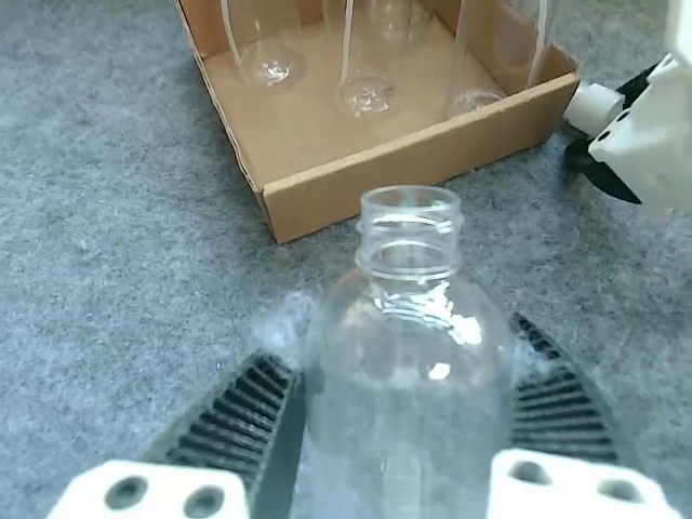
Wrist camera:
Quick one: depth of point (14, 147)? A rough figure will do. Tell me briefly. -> Roughly 27 centimetres from the viewpoint.
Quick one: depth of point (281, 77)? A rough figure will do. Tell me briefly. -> Roughly 28 centimetres from the viewpoint.
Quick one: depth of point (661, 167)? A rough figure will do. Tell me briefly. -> Roughly 17 centimetres from the viewpoint.
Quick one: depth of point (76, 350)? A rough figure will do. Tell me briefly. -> Roughly 21 centimetres from the viewpoint.
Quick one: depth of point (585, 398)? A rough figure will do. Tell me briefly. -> Roughly 10 centimetres from the viewpoint.
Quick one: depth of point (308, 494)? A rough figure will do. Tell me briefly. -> Roughly 18 centimetres from the viewpoint.
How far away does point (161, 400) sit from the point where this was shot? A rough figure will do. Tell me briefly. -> Roughly 19 centimetres.
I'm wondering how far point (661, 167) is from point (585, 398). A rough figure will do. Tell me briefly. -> That's roughly 12 centimetres.
